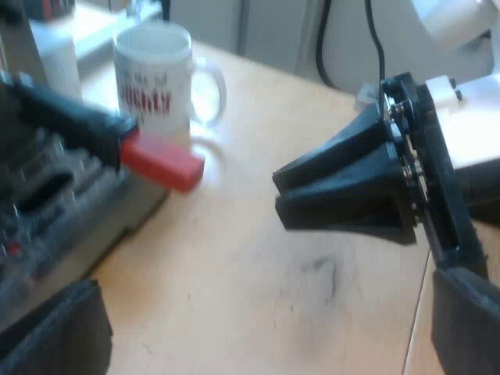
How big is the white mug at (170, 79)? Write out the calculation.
Actual size ≈ 12.0 cm
Edges: (164, 22), (176, 132)
Apparent size = √((176 − 164)² + (132 − 22)²) = 111 px
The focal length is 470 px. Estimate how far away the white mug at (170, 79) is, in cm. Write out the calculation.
Depth = focal length × actual size / apparent size = 470 × 12.0 / 111 = 50.8 cm
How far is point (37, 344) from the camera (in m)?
0.086
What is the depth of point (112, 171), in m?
0.401
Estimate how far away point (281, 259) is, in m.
0.429
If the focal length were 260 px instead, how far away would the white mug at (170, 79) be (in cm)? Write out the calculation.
Depth = focal length × actual size / apparent size = 260 × 12.0 / 111 = 28.1 cm
